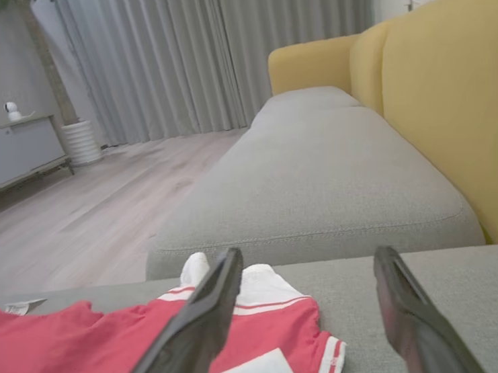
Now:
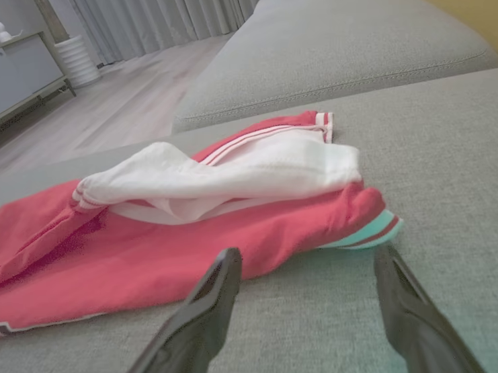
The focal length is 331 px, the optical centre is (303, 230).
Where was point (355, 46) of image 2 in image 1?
[337, 194]
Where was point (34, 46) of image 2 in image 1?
[42, 127]
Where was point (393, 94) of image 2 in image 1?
[367, 283]
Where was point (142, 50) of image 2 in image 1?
[147, 137]
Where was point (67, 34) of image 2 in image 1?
[77, 118]
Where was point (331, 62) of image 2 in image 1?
[313, 208]
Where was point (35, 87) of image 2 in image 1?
[34, 164]
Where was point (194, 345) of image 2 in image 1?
on the gripper
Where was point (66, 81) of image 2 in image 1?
[67, 160]
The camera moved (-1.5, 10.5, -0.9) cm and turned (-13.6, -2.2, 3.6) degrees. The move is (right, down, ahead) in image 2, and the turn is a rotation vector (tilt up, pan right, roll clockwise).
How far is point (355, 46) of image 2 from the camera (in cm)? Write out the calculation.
In image 1: (337, 194)
Lens distortion: small
Without the rotation = (337, 194) rotated by (13.6, 2.2, -3.6) degrees = (347, 108)
Disparity in y = 108 - 46 = 62 px
Pixels from centre = 108 - 230 = -122 px
Depth = (focal length × move down - pixels from centre × move ahead) / disparity = (331 × 10.5 - (-122) × (-0.9)) / 62 = (3475.5 - 109.8) / 62 = 3365.7 / 62 = 54.3 cm
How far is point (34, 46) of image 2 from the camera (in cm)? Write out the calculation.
In image 1: (42, 127)
Lens distortion: too large to triangulate
Depth ≈ 227.4 cm
